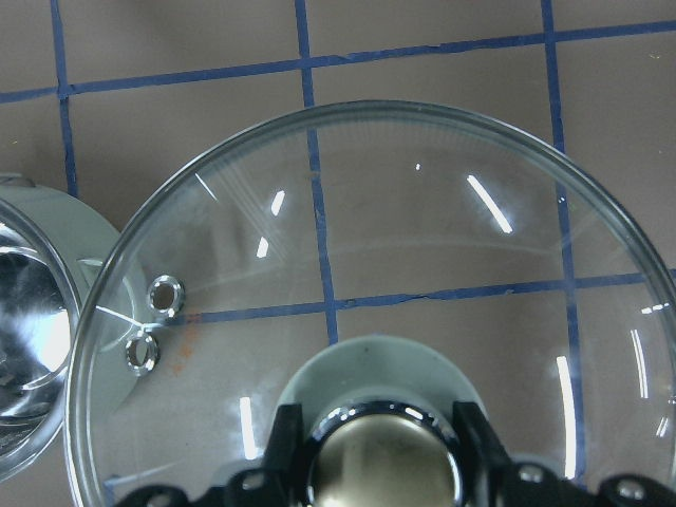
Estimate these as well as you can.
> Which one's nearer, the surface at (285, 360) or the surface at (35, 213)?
surface at (35, 213)
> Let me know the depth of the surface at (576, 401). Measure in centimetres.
47.7
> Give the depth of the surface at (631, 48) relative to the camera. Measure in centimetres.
46.4
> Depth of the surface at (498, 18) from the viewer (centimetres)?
46.7
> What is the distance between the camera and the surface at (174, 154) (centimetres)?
48.3
